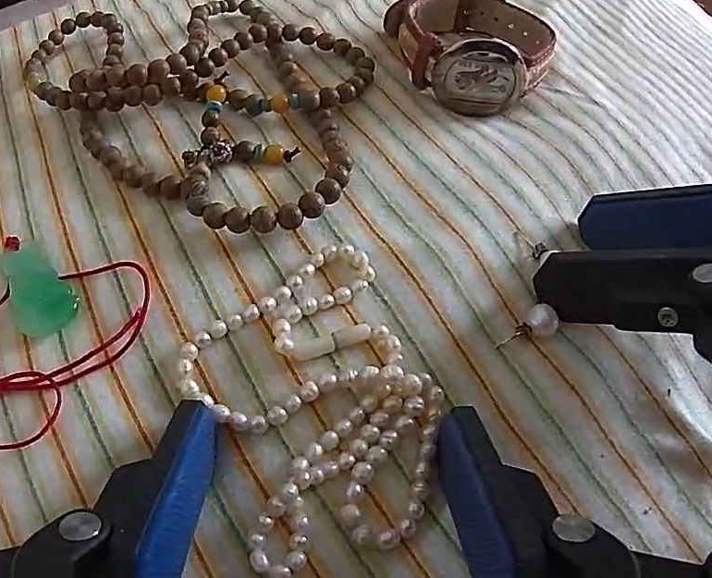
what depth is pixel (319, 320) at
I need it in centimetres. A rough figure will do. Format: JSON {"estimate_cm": 13}
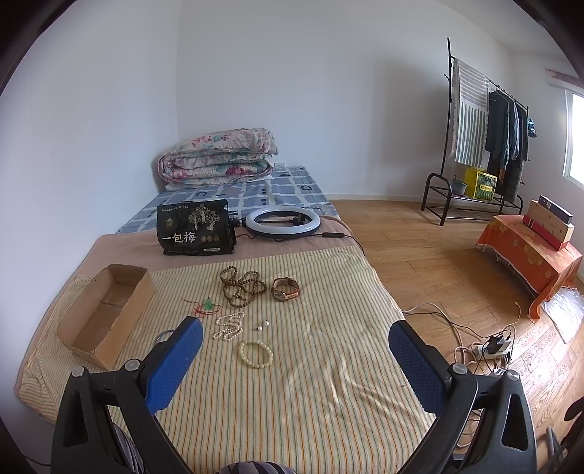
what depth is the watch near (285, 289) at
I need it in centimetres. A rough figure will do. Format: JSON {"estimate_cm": 49}
